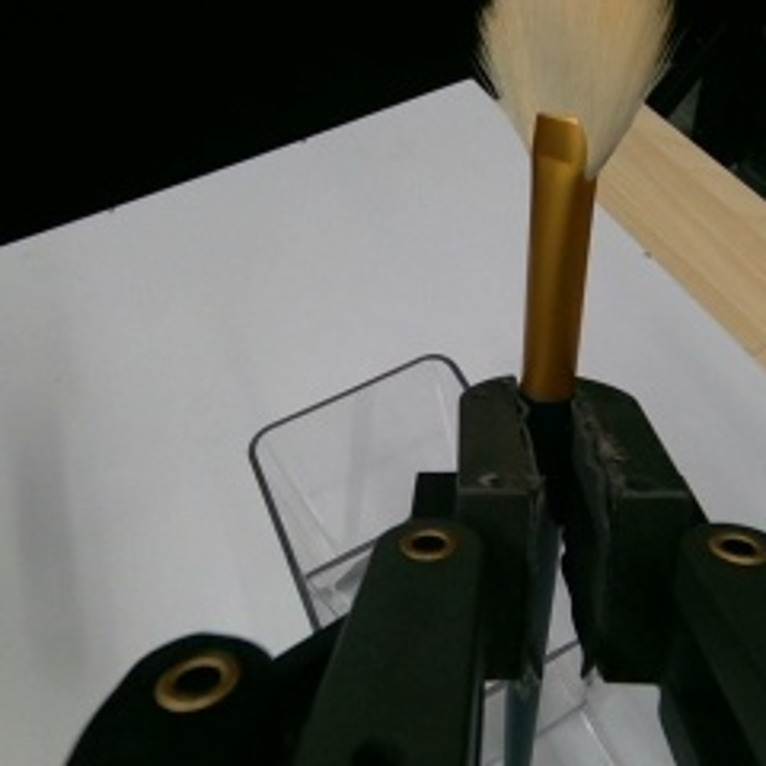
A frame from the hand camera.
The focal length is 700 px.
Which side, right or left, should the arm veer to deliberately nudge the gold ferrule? right
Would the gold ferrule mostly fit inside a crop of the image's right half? yes
